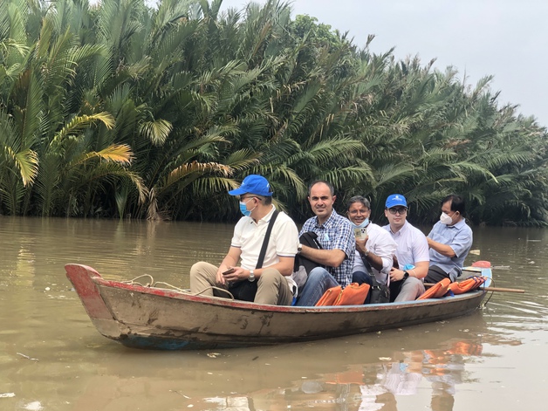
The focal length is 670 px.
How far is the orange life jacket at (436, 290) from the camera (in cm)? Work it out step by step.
Opposite edges: (417, 299), (449, 278)
Real size ≈ 38.2 cm
Size in pixels = √((449 − 417)² + (299 − 278)²) = 38 px
Distance from the camera = focal length × real size ÷ size in pixels = 670 × 38.2 ÷ 38 = 673.5 cm
